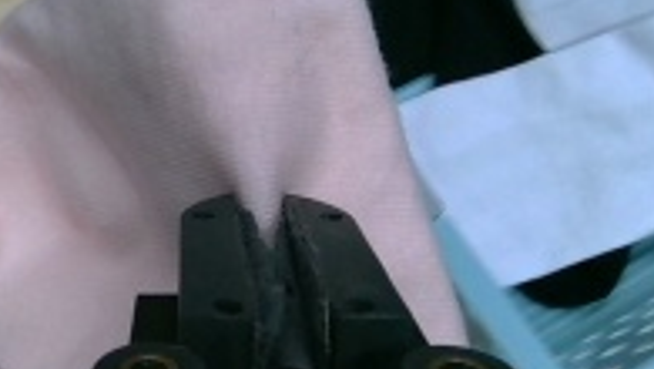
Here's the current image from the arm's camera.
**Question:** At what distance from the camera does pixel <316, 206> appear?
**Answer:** 12.2 cm

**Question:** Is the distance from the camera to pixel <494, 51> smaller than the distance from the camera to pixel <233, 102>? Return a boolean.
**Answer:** False

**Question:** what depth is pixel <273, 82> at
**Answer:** 12.6 cm

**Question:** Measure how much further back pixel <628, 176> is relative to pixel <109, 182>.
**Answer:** 15.6 cm

